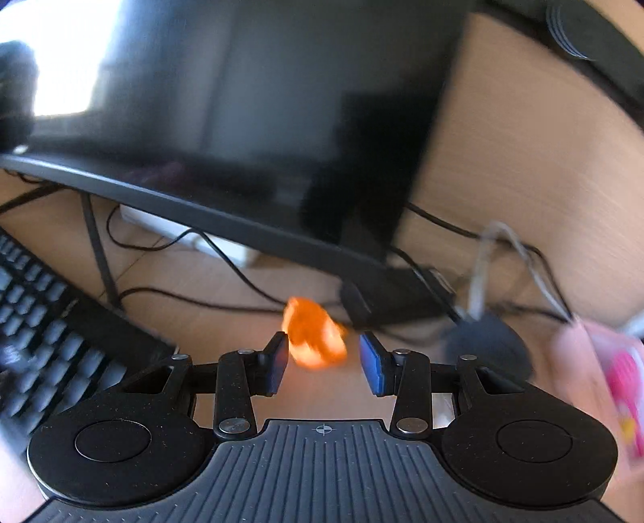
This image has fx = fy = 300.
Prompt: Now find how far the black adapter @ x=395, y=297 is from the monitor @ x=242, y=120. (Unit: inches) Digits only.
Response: 7.2

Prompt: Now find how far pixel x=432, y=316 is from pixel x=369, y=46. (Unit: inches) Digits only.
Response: 9.1

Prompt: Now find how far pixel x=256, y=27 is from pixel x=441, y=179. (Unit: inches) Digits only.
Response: 8.3

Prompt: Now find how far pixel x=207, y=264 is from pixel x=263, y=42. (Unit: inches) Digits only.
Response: 8.0

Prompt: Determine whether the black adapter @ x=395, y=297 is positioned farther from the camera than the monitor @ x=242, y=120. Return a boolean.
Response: True

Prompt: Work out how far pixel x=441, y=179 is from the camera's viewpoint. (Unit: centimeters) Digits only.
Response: 26.1

